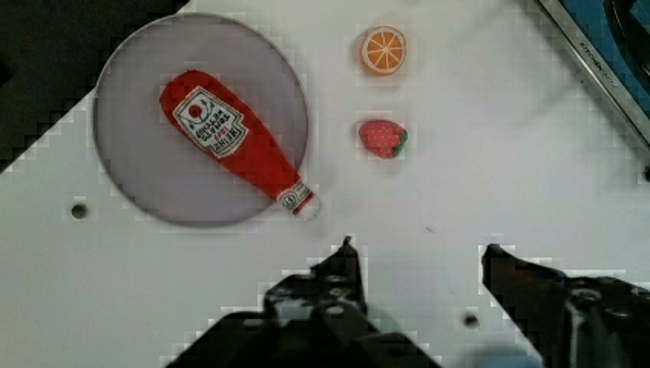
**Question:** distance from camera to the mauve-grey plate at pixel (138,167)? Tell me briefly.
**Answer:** The mauve-grey plate at pixel (138,167) has a depth from the camera of 52.9 centimeters.

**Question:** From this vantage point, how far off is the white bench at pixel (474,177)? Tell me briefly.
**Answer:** The white bench at pixel (474,177) sits 55.2 centimeters from the camera.

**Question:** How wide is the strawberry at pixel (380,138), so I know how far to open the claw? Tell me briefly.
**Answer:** Side to side, the width of the strawberry at pixel (380,138) is about 5.3 centimeters.

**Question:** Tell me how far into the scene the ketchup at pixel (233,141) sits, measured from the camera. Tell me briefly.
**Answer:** In this image, the depth of the ketchup at pixel (233,141) is roughly 48.8 centimeters.

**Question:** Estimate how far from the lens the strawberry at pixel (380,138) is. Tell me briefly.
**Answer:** The depth of the strawberry at pixel (380,138) is 53.0 centimeters.

